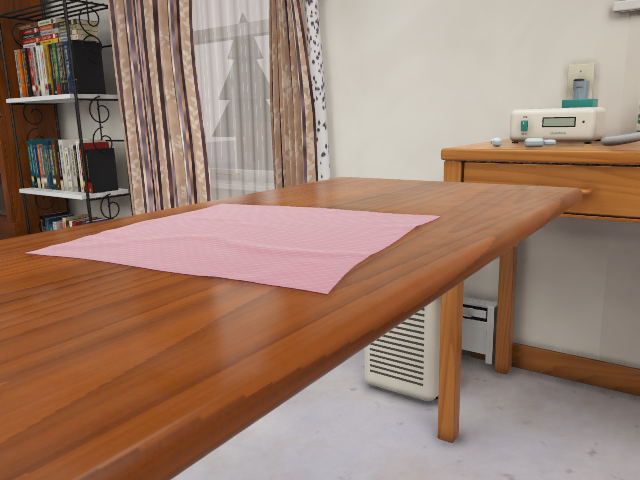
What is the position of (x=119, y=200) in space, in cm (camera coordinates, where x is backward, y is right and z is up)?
(-297.0, -108.5, 21.4)

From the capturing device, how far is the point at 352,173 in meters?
2.082

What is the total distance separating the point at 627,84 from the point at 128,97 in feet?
6.795

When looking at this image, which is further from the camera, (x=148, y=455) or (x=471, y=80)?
(x=471, y=80)

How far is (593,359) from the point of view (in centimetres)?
169.9

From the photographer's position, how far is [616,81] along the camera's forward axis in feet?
5.007

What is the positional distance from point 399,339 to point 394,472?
40.9 cm

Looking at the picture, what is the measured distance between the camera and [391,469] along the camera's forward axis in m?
1.332

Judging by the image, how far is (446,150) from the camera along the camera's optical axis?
1276 mm

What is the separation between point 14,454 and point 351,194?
571 millimetres

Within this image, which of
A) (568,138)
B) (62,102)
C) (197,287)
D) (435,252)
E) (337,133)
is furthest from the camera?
(62,102)

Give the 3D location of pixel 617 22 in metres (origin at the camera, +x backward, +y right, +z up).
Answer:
(-1.498, 0.812, 0.594)

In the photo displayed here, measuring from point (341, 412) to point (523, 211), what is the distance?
117.5 centimetres

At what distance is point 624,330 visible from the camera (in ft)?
5.373

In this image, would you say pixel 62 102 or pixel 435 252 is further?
pixel 62 102

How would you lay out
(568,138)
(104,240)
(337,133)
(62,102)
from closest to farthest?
1. (104,240)
2. (568,138)
3. (337,133)
4. (62,102)

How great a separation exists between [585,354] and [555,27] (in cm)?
99.2

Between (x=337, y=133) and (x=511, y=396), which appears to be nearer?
(x=511, y=396)

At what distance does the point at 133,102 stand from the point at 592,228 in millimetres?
2008

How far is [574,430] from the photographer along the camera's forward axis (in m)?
1.474

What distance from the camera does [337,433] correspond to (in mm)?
1489

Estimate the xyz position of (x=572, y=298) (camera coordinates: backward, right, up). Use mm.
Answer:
(-1706, 785, -182)

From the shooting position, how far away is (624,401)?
63.54 inches
